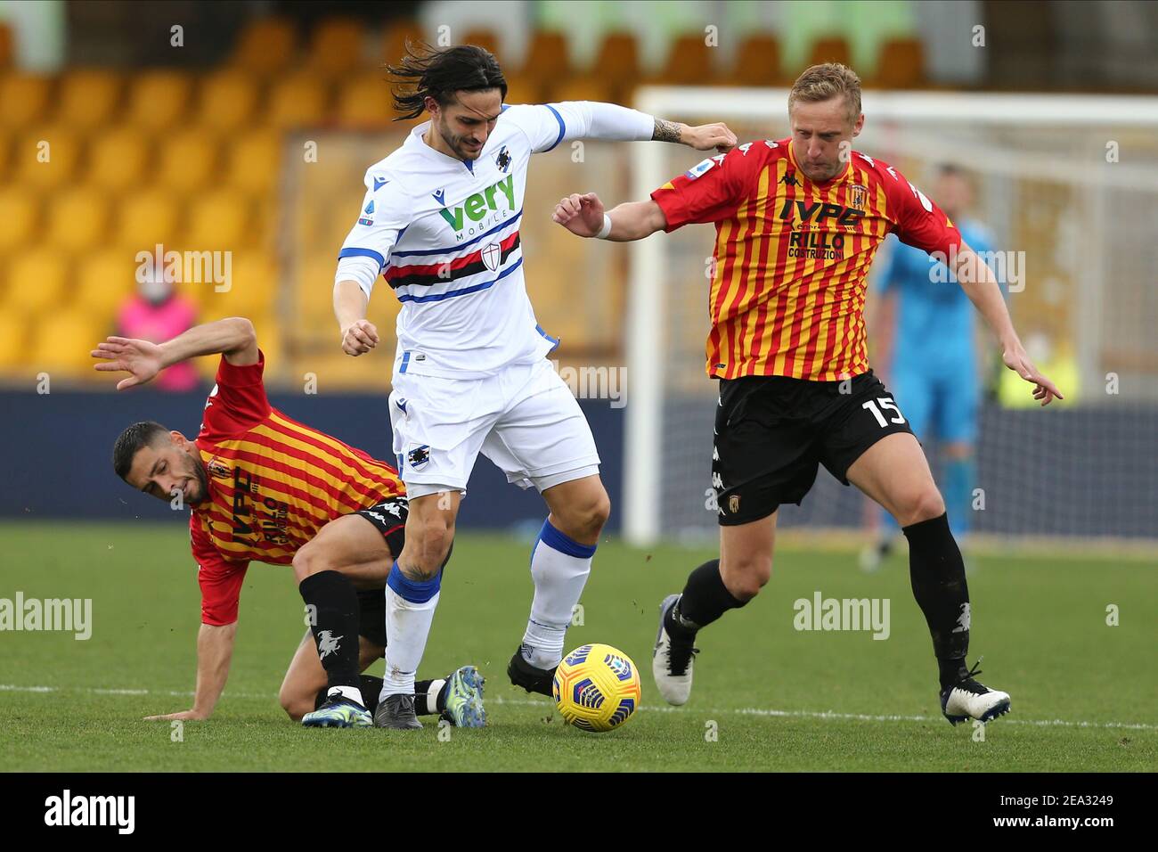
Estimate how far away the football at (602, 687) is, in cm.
582.4
